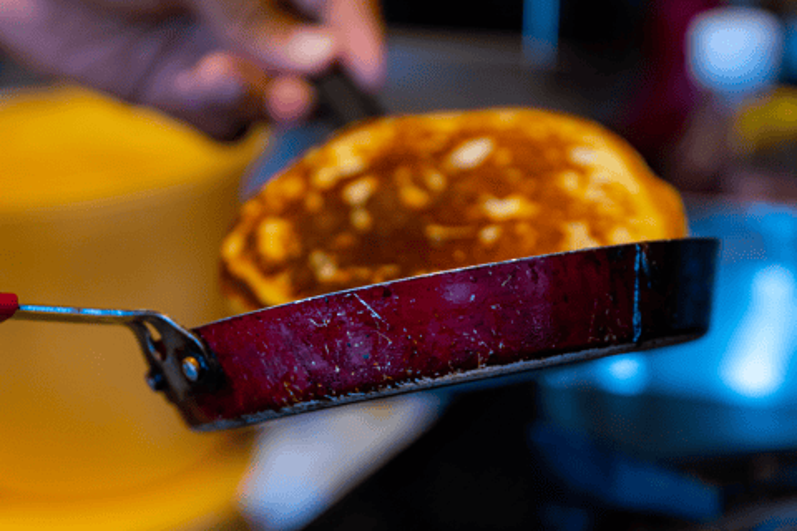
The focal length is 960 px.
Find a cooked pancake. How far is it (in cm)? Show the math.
Pixel: (442, 201)
Endpoints: (226, 238), (668, 185)
Size in pixels = sqrt((668 - 226)**2 + (238 - 185)**2) = 445 px
Actual size ~ 12.5 cm
Distance = focal length * actual size / size in pixels = 960 * 12.5 / 445 = 27.0 cm
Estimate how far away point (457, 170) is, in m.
0.279
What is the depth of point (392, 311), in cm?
20.0
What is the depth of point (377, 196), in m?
0.271
